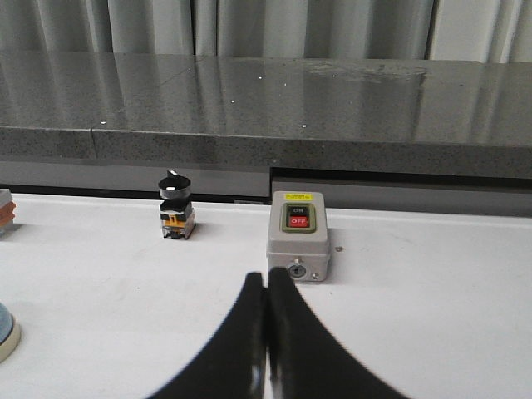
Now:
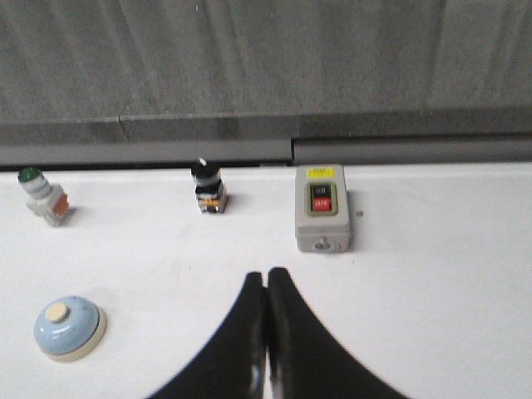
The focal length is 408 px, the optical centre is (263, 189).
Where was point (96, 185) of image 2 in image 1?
[50, 206]
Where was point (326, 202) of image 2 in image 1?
[303, 220]
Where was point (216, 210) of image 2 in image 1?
[180, 235]
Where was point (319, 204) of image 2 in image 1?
[296, 221]
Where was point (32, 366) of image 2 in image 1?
out of view
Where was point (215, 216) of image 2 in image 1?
[178, 241]
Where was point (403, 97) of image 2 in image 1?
[386, 135]
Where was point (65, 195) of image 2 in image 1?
[12, 205]
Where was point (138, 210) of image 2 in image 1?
[91, 230]
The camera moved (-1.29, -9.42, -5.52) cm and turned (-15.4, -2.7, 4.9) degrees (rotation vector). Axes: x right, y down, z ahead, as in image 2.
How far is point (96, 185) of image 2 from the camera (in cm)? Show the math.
Same point in image 1: (50, 206)
Lens distortion: small
Corrected for the turn = (50, 206) rotated by (15.4, 2.7, -4.9) degrees = (68, 113)
Shift in y = 113 - 185 = -72 px
Pixels from centre = 113 - 189 = -76 px
Depth = (focal length * move down - pixels from centre * move ahead) / shift = (408 * (-9.42) - (-76) * (-5.52)) / (-72) = (-3843.36 - 419.52) / (-72) = -4262.88 / (-72) = 59.2 cm
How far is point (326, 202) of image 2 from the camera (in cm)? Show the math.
Same point in image 1: (303, 220)
Lens distortion: small
Corrected for the turn = (303, 220) rotated by (15.4, 2.7, -4.9) degrees = (321, 105)
Shift in y = 105 - 202 = -97 px
Pixels from centre = 105 - 189 = -84 px
Depth = (focal length * move down - pixels from centre * move ahead) / shift = (408 * (-9.42) - (-84) * (-5.52)) / (-97) = (-3843.36 - 463.68) / (-97) = -4307.04 / (-97) = 44.4 cm
